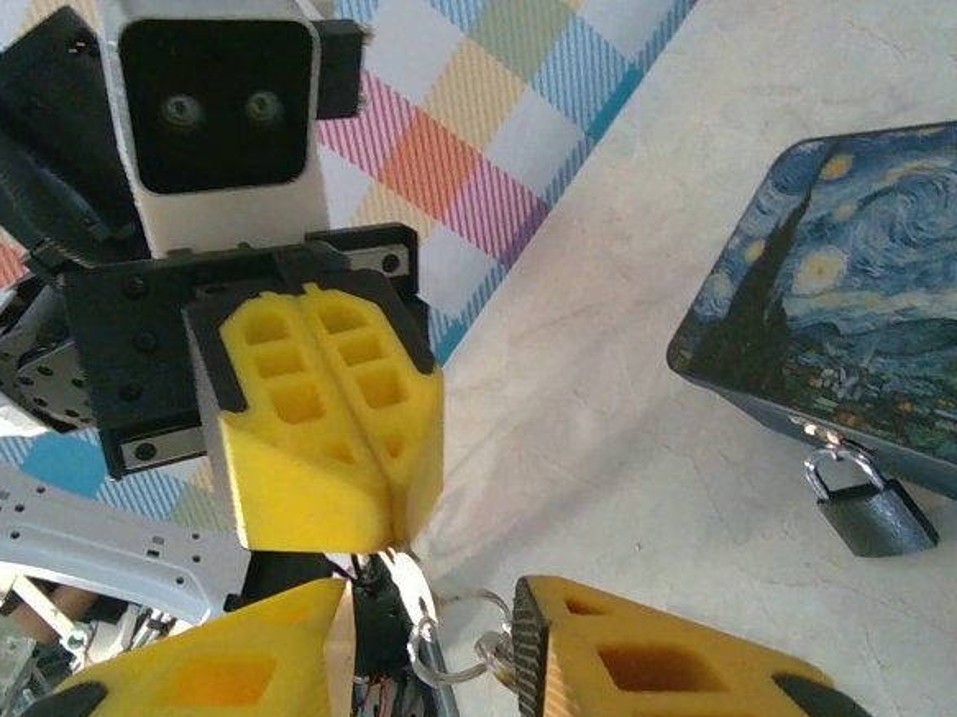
Input: Does moving the padlock at x=869, y=509 to the image centre require decreasing its x-coordinate?
Output: yes
Input: Pulling the Starry Night tin at x=841, y=304 to centre it in the picture: is the trailing edge its right or left side?
Output: right
Input: With x increasing rightward, is the step dx from the image centre to the padlock at x=869, y=509 positive?
Output: yes
